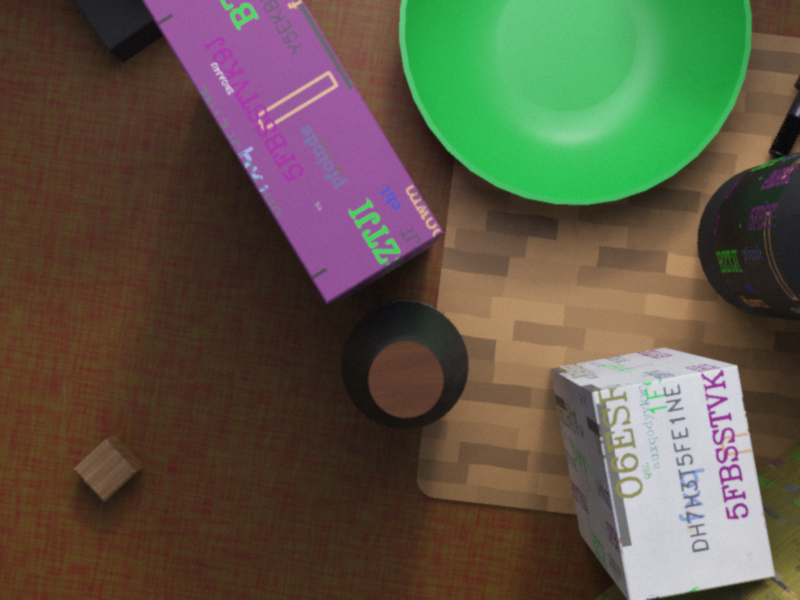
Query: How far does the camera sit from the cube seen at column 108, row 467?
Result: The z-distance from the camera to the cube seen at column 108, row 467 is 73.6 centimeters.
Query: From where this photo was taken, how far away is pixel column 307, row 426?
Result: The camera is separated from pixel column 307, row 426 by 76.1 centimeters.
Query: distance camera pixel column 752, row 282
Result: The estimated depth of pixel column 752, row 282 from the camera is 66.4 centimeters.
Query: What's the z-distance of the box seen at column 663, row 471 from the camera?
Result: The box seen at column 663, row 471 appears at a camera distance of 59.3 centimeters.
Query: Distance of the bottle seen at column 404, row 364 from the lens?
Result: In camera coordinates, the bottle seen at column 404, row 364 has a depth of 52.6 centimeters.
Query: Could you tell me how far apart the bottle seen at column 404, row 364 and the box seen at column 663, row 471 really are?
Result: The bottle seen at column 404, row 364 and the box seen at column 663, row 471 sit about 14.4 centimeters from each other.
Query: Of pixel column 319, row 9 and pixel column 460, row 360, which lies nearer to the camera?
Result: When pixel column 319, row 9 and pixel column 460, row 360 are compared by distance to the camera, the closer is pixel column 460, row 360.
